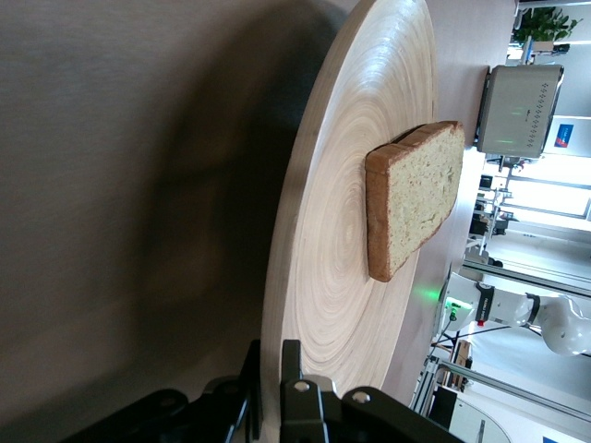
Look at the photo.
depth of the bread located at 416,198: 0.272 m
sensor-to-spot at 19,58 distance: 0.086 m
more distant: the plate located at 350,230 or the spot at 436,229: the spot at 436,229
the spot at 98,394 distance from lens: 0.124 m
the spot at 448,149 depth value: 0.298 m
less depth (the spot at 418,243 vs the spot at 121,318): the spot at 121,318
the spot at 236,233 depth estimate: 0.173 m
